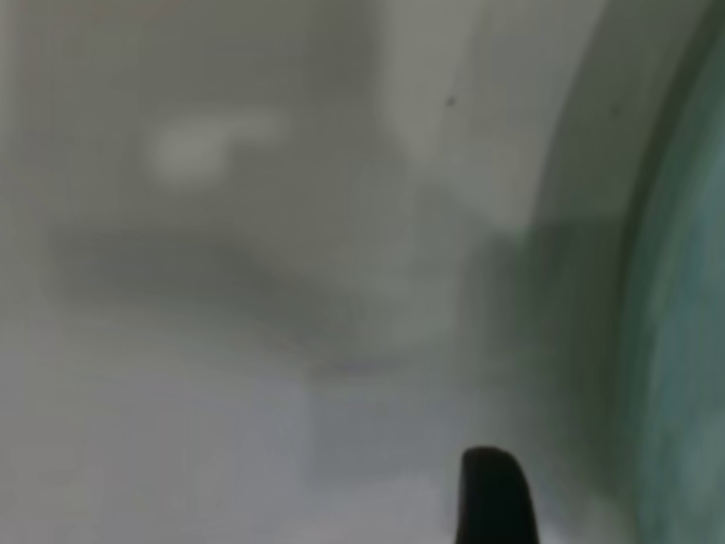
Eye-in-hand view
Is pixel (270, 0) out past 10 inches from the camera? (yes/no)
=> No.
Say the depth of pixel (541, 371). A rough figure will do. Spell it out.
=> Six inches.
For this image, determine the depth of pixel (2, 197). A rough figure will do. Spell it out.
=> Five inches.
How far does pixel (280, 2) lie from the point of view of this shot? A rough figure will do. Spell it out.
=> Five inches.
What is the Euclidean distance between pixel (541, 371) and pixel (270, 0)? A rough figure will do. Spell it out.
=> Three inches.
